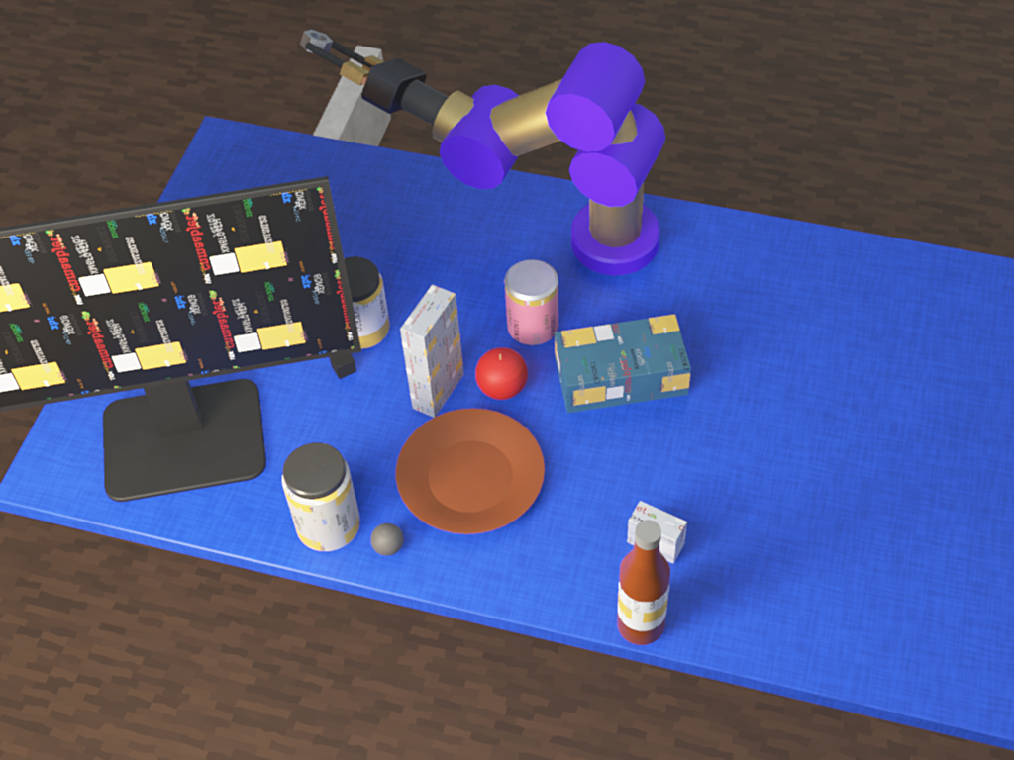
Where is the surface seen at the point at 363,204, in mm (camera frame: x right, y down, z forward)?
(-223, -273, 2309)

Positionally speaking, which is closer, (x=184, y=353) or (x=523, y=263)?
(x=184, y=353)

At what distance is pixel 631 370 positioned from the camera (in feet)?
6.631

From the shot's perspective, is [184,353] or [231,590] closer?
[184,353]

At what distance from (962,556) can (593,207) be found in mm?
705

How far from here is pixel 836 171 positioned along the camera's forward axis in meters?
3.527

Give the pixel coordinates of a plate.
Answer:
(469, 471)

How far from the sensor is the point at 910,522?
1.941 meters

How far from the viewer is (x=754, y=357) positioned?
2.107 metres

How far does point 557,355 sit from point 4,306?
0.736 meters

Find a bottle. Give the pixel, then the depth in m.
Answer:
[644,587], 1.736 m

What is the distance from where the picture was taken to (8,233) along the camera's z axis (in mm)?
1677

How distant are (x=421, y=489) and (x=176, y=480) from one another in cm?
33.3

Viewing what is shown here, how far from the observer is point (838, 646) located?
1.841m

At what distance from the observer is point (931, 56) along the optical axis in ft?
12.292

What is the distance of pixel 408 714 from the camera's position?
2760 millimetres

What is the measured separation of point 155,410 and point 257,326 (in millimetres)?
225

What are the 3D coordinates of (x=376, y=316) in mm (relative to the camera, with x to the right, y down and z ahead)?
(-184, -90, 2095)

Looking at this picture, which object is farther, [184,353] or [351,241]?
[351,241]
